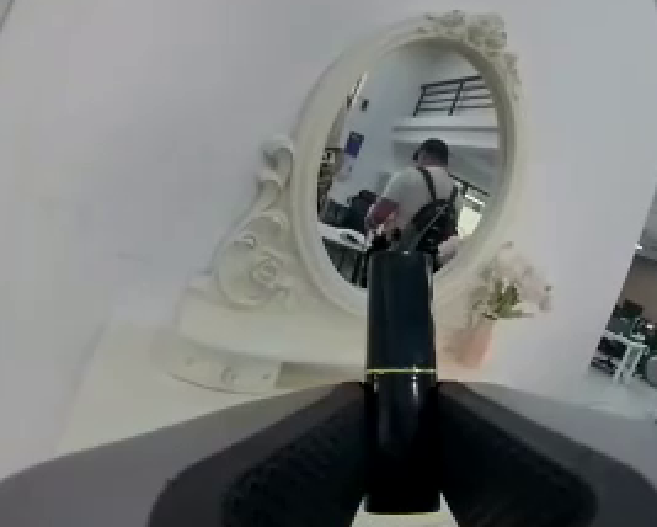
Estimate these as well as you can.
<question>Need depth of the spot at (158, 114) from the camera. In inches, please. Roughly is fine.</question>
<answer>24 inches</answer>
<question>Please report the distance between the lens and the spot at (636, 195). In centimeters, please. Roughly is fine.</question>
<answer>106 centimeters</answer>
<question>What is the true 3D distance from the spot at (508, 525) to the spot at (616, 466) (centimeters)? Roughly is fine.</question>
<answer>4 centimeters</answer>
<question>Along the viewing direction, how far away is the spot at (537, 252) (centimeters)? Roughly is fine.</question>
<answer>92 centimeters</answer>
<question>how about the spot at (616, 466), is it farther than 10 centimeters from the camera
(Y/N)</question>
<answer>N</answer>
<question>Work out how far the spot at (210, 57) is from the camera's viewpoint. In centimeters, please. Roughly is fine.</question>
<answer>58 centimeters</answer>
